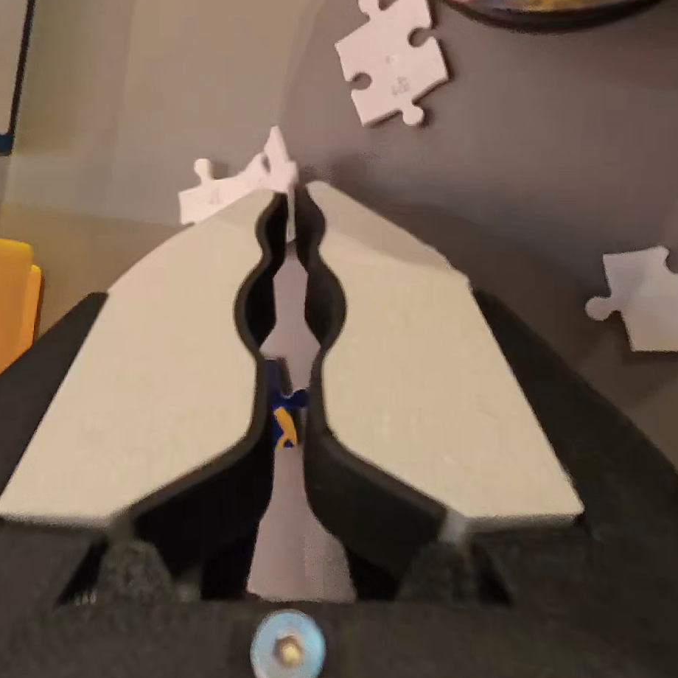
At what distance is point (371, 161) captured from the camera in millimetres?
162

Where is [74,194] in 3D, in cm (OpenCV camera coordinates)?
(-9.0, -5.0, 18.7)

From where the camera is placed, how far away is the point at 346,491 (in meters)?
0.074

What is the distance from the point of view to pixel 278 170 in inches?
6.33

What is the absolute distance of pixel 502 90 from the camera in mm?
152

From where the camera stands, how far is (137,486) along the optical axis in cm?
6.8

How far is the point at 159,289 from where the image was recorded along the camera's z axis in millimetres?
93

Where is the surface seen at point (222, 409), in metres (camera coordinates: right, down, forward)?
(-0.015, 0.008, 0.076)

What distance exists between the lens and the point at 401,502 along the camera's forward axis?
2.74 inches

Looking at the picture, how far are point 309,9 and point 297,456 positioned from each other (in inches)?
5.13

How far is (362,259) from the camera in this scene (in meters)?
0.101

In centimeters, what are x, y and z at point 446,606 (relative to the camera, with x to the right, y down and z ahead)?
(0.9, 2.2, 5.7)

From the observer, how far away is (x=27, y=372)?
79 mm
